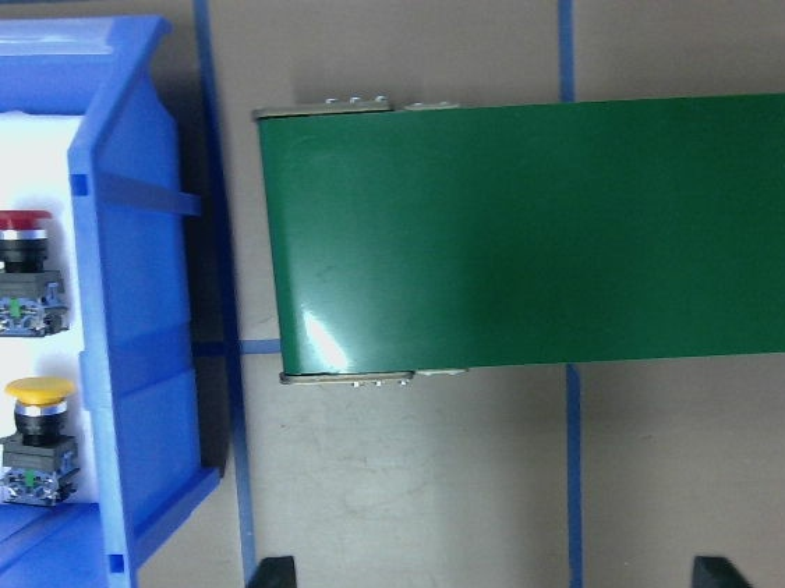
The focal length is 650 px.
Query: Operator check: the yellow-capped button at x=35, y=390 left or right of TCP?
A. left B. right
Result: A
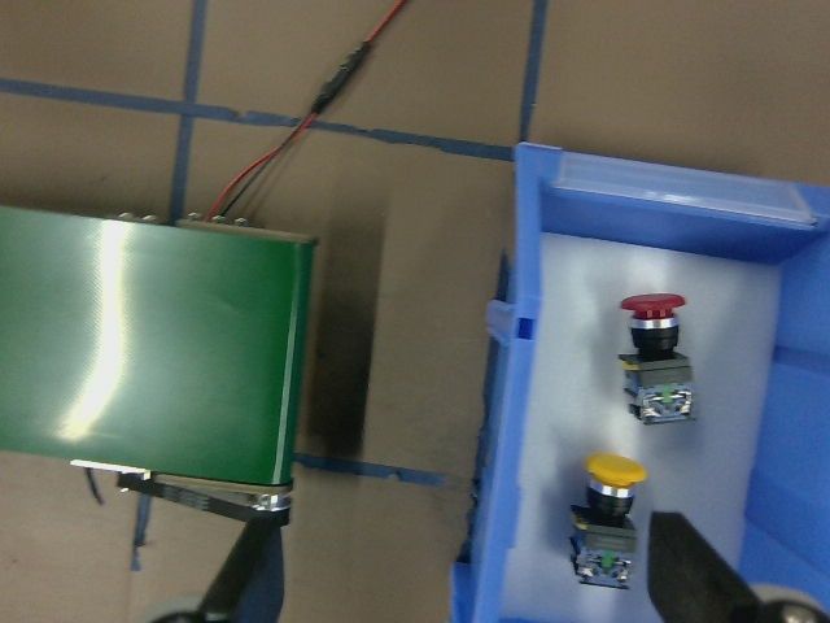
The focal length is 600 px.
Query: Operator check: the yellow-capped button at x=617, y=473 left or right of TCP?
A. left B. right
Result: B
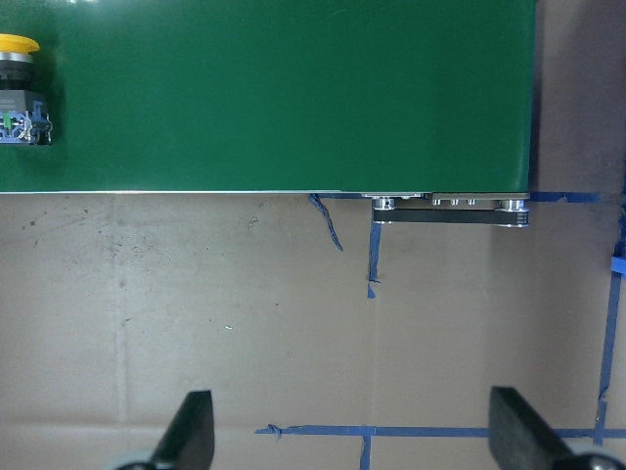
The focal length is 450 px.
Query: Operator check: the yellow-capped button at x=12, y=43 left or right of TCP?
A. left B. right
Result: A
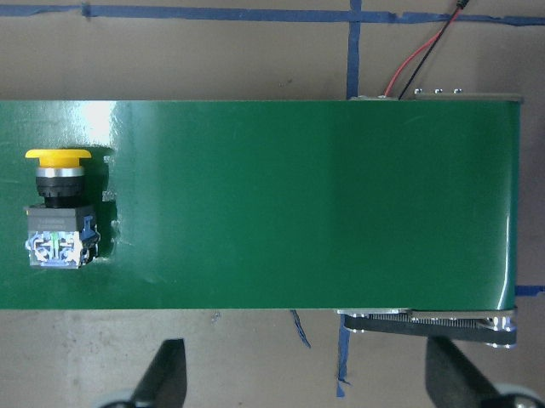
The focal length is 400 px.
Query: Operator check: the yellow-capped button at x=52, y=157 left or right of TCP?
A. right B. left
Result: B
